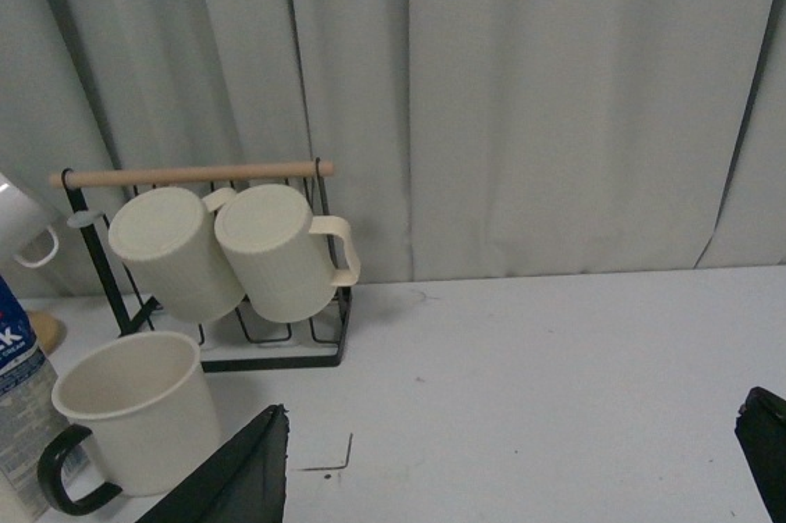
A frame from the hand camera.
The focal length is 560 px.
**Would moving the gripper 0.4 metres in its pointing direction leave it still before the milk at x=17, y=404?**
no

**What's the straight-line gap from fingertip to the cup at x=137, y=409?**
about 32.8 centimetres

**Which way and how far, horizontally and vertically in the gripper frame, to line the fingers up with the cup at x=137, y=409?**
left: 20.5 centimetres; down: 17.5 centimetres

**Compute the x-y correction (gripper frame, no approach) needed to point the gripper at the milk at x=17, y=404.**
left: 28.2 centimetres; down: 17.2 centimetres

